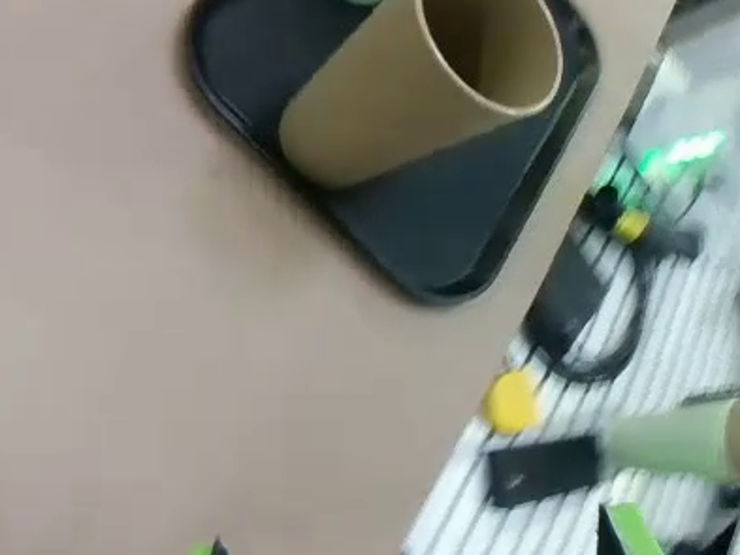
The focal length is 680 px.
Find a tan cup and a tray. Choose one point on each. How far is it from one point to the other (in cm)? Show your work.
Tan cup: at (415, 66), depth ≈ 28.0 cm
Tray: at (435, 222), depth ≈ 44.3 cm
Offset across the image ≈ 5.5 cm
Depth offset = 44.3 - 28.0 = 16.3 cm
Straight-line distance = sqrt(offset across the image^2 + depth offset^2) = sqrt(5.5^2 + 16.3^2) = 17.2 cm
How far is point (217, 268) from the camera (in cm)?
35.2
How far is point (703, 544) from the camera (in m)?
0.81
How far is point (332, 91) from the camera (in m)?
0.33
